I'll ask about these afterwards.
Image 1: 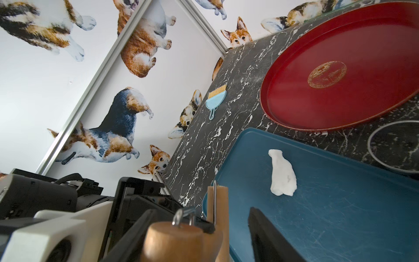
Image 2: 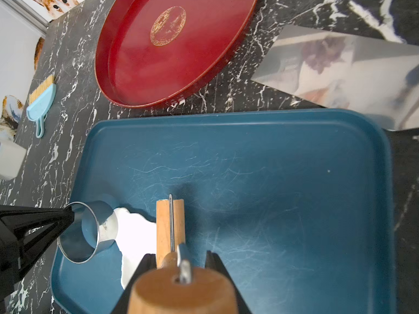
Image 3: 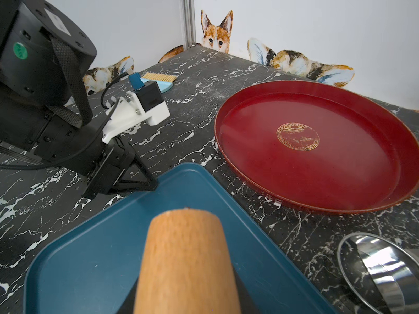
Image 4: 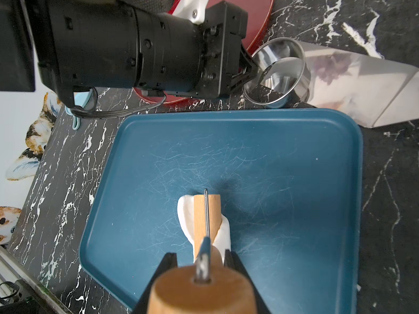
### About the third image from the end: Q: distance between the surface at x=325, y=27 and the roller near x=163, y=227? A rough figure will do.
Around 0.25 m.

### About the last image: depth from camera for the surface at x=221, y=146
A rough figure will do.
Around 0.25 m.

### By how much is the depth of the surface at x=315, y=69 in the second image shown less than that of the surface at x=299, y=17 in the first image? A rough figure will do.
0.29 m.

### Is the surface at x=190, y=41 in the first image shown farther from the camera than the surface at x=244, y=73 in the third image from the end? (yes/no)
Yes.

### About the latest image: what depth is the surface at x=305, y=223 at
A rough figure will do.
Around 0.18 m.

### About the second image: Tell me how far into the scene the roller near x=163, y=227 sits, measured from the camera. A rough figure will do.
Around 0.16 m.

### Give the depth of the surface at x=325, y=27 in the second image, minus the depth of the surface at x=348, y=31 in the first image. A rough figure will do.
-0.14 m.

